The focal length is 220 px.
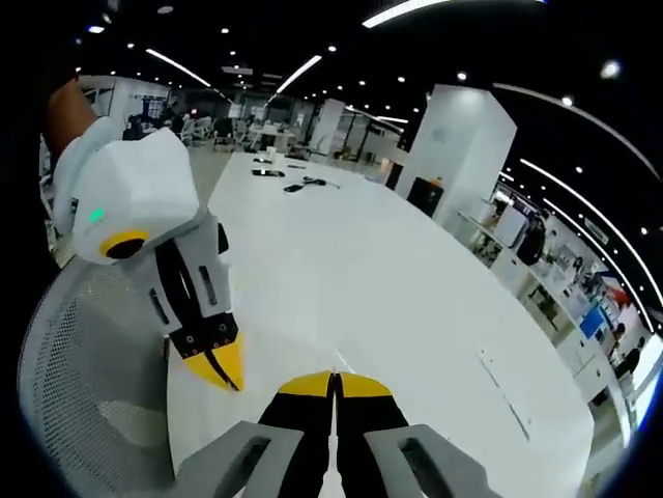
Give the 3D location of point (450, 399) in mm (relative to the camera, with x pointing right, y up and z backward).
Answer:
(206, -229, -290)

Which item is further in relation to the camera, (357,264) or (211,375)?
(357,264)

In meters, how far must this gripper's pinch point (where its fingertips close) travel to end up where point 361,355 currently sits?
0.22

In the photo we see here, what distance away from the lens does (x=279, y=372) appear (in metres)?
0.27

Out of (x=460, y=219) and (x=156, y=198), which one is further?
(x=460, y=219)

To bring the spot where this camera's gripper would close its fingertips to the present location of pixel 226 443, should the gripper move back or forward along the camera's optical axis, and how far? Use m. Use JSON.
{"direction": "back", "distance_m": 0.084}

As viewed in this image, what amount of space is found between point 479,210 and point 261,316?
2.58 metres

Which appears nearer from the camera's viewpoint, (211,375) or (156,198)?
(156,198)

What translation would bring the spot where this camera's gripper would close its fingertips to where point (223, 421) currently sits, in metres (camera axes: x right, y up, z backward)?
(-0.136, -0.121, -0.056)

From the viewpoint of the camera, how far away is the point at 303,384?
0.09 meters

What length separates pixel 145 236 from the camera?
0.08 m

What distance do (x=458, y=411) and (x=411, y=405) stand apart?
103 mm

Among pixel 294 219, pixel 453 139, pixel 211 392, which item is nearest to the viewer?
pixel 211 392

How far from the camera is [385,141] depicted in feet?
18.03

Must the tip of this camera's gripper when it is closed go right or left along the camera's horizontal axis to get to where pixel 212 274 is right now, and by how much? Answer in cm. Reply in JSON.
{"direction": "left", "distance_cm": 8.9}

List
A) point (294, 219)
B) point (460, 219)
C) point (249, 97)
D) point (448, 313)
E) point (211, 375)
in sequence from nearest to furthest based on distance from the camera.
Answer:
point (211, 375) < point (448, 313) < point (294, 219) < point (460, 219) < point (249, 97)

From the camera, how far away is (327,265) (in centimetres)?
50.4

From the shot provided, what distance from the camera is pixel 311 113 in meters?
5.33

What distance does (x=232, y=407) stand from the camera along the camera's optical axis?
20.3cm

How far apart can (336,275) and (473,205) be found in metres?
2.47

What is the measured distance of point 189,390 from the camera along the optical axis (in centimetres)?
19.5

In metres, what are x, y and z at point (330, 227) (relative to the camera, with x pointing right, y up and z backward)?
(-0.002, 0.125, -0.675)

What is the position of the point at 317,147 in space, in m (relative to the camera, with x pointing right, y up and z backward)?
(-0.405, 3.449, -5.633)

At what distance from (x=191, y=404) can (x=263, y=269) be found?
0.29 m

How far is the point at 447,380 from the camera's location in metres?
0.33

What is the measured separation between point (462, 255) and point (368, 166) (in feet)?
18.94

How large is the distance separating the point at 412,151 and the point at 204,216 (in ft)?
10.43
